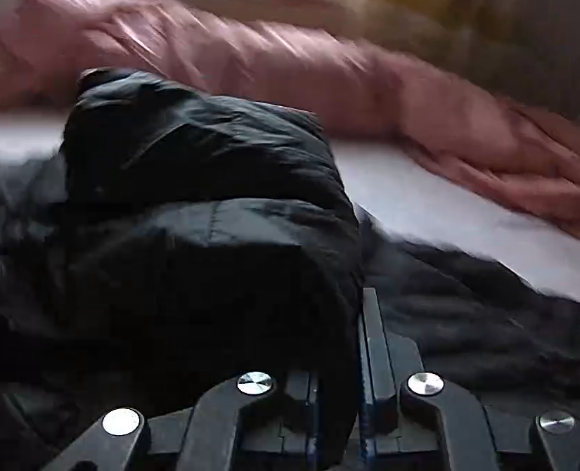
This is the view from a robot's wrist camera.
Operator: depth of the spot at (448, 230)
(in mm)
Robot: 617 mm
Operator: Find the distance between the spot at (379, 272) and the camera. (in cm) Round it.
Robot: 43 cm
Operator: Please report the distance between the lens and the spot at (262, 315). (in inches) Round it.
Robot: 4 in
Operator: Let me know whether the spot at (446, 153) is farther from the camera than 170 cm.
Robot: no
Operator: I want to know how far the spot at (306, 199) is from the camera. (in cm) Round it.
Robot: 12 cm
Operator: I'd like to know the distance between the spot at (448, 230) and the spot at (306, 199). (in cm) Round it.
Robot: 55 cm
